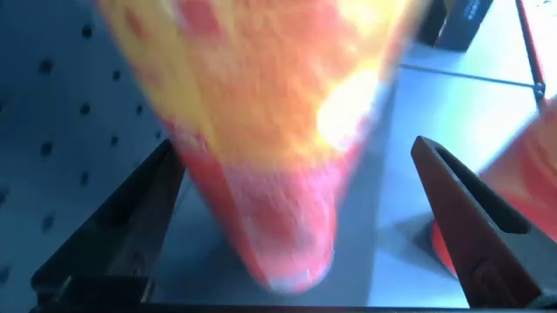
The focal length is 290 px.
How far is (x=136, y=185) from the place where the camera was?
0.090m

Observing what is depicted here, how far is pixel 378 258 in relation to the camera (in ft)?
0.658

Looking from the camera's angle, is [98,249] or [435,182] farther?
[435,182]

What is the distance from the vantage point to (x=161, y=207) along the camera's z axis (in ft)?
0.321

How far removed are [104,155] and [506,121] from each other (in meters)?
0.343

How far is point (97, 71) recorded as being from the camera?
135 mm

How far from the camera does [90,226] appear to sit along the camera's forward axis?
0.251 ft

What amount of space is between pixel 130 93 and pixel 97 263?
0.115m

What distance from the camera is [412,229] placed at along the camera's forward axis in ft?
0.706

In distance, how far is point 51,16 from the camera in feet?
0.365

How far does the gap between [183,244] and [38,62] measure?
0.464 ft

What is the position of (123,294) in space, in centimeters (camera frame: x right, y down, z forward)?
(-3.4, 2.9, 6.2)

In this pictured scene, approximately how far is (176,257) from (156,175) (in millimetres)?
128

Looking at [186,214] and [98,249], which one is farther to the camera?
[186,214]

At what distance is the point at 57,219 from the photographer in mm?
135

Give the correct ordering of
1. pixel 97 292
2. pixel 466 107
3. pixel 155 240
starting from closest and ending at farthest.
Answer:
1. pixel 97 292
2. pixel 155 240
3. pixel 466 107

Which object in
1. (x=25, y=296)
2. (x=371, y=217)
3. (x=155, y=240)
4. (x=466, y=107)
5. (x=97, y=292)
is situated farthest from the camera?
(x=466, y=107)

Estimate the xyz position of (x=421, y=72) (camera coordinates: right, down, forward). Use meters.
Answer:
(0.170, -0.106, 0.336)

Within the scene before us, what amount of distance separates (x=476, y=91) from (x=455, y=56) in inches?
2.56

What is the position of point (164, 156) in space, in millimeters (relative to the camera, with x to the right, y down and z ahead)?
(-41, -2, 104)

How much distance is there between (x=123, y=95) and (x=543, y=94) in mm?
387

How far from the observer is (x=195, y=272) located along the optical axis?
193 mm

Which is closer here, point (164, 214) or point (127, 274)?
point (127, 274)
